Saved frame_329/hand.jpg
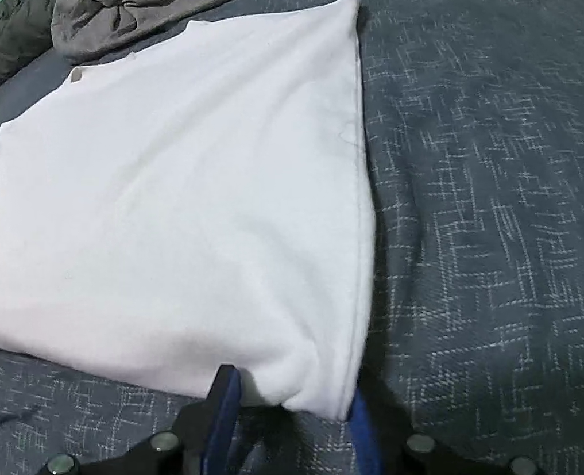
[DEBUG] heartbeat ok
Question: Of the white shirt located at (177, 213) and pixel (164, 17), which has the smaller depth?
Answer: The white shirt located at (177, 213)

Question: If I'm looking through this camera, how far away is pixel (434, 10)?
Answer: 0.251 meters

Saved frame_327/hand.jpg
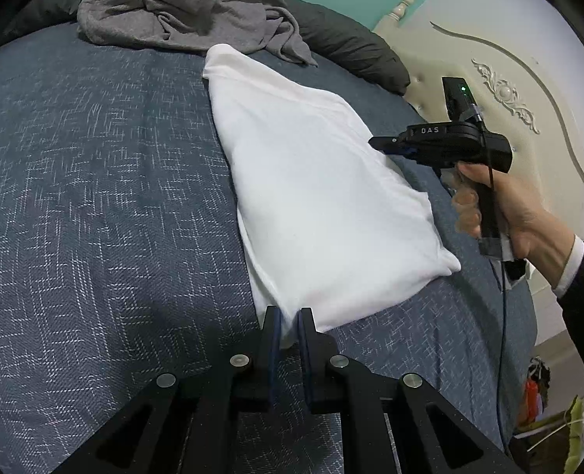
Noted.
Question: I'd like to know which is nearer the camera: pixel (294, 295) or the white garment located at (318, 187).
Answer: Pixel (294, 295)

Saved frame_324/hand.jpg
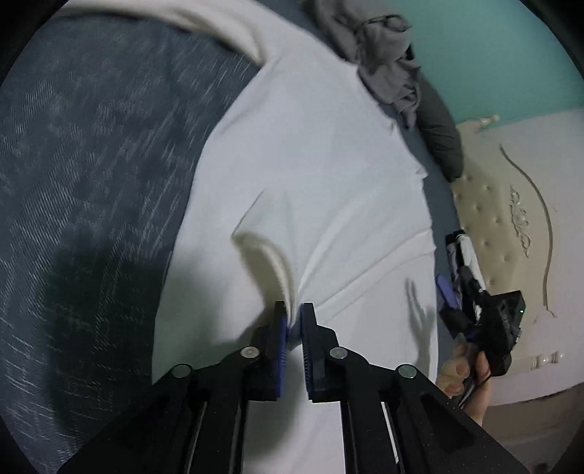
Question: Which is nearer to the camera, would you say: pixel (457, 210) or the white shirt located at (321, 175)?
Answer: The white shirt located at (321, 175)

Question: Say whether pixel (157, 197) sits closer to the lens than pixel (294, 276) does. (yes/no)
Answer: Yes

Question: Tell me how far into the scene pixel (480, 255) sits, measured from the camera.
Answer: 0.807 meters

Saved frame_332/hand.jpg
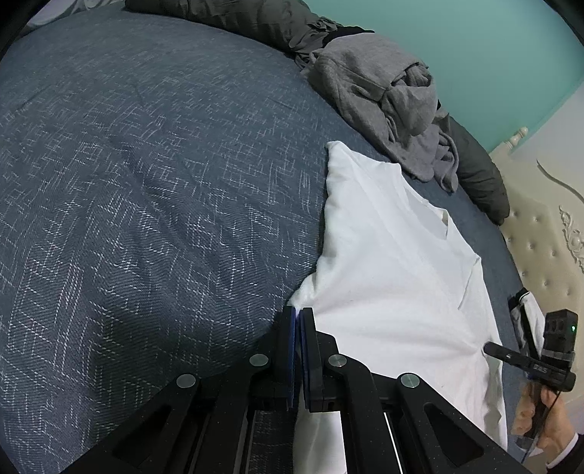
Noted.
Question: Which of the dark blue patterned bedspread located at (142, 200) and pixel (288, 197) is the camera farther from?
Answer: Pixel (288, 197)

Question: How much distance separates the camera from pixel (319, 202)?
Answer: 0.202 meters

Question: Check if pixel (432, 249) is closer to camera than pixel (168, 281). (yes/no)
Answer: No

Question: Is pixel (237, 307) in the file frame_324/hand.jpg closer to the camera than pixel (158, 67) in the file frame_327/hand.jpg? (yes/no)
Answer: Yes

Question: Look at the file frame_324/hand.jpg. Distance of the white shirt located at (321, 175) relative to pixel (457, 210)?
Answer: 1.170 meters

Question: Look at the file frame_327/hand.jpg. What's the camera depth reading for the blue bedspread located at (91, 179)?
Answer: 0.103 meters

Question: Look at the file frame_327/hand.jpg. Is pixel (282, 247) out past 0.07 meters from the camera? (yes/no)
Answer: Yes

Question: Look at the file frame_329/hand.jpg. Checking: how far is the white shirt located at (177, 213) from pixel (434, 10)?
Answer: 0.281 meters

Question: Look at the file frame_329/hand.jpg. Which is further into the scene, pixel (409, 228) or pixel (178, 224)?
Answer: Pixel (178, 224)

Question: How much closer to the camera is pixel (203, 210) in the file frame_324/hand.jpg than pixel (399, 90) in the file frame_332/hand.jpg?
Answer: 0.267 meters

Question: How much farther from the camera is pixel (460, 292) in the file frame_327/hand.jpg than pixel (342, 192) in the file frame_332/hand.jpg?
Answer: 0.062 meters

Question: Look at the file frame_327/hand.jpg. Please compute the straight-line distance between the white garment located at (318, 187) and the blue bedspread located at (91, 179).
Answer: 0.160 meters

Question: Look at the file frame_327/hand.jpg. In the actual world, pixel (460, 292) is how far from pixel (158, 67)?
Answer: 0.493 meters

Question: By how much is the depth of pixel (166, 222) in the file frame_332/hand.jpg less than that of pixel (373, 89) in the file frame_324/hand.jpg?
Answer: 0.323 meters

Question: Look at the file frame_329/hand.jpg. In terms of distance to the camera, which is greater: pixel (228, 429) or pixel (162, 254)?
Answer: Pixel (162, 254)

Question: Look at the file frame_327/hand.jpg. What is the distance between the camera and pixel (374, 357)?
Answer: 0.153 meters

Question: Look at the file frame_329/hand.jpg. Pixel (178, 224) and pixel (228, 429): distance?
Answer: 0.102 meters

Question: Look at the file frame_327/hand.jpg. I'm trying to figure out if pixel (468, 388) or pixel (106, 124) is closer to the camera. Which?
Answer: Pixel (106, 124)

